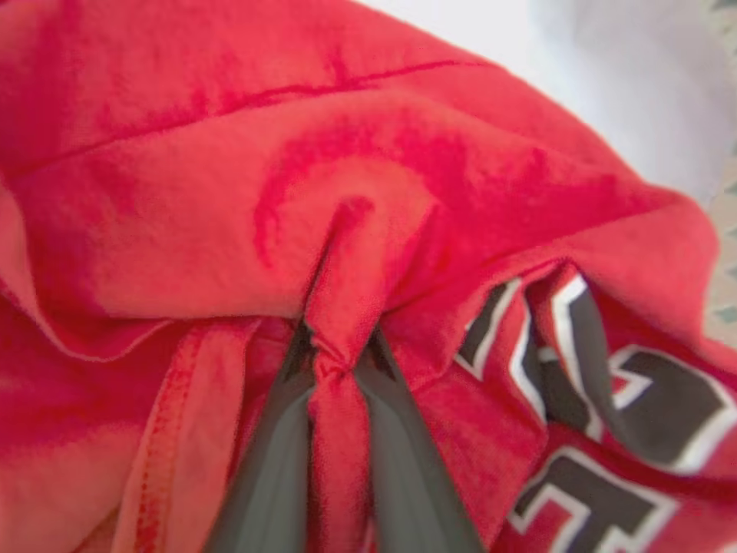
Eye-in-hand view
Q1. How far is the spot at pixel <736, 114> from me, looking through this camera (centimetres)?
A1. 24

Q2. Estimate, in the real 3D scene, the distance from the spot at pixel <626, 71> to the spot at pixel <620, 127>. (Unit: centimetres)
A2. 3

Q3. For this image, determine the depth of the spot at pixel <620, 127>. (Unit: centimetres)
A3. 22

Q4. Could you check if the spot at pixel <680, 107> is closer to the camera than 44 centimeters?
A4. yes

